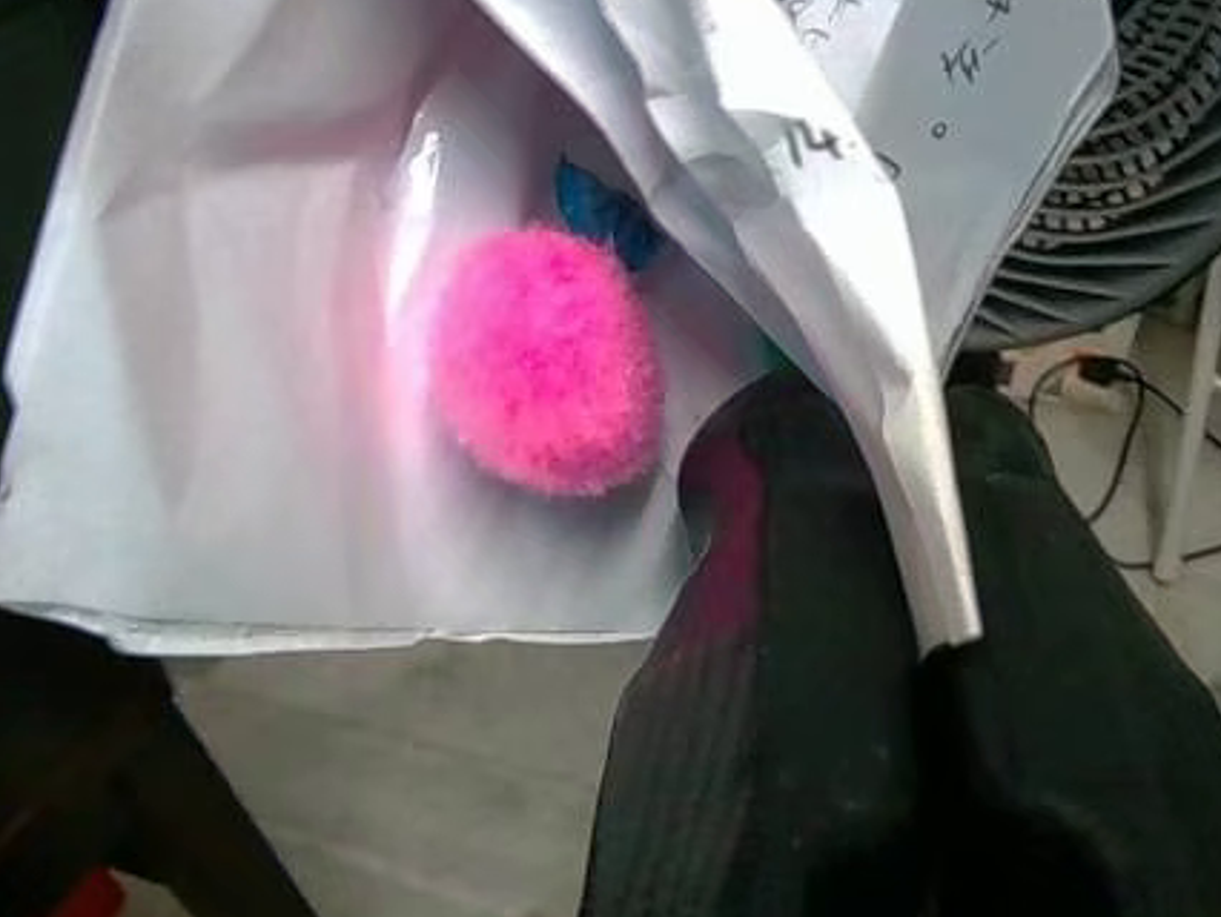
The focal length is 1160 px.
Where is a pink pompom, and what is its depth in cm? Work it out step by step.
Location: (546, 359)
Opposite edges: (543, 227), (543, 494)
Size in pixels = 494 - 227 = 267 px
True size ~ 2.3 cm
Depth = focal length * true size / size in pixels = 1160 * 2.3 / 267 = 10.0 cm
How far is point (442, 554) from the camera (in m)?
0.106
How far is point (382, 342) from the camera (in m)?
0.110
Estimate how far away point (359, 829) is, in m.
0.871
